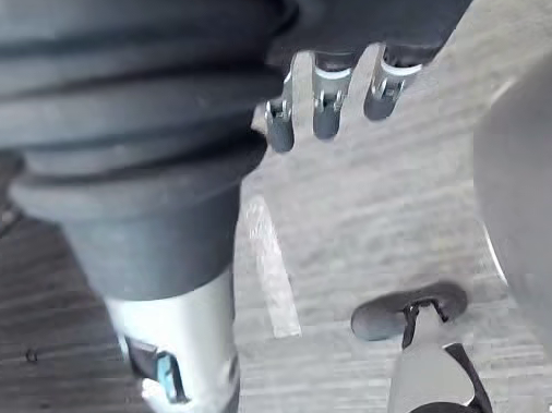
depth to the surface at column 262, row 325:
72.3 centimeters
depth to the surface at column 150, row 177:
5.9 centimeters
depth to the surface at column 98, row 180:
6.0 centimeters
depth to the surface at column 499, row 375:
59.9 centimeters
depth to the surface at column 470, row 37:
55.2 centimeters
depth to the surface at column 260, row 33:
6.2 centimeters
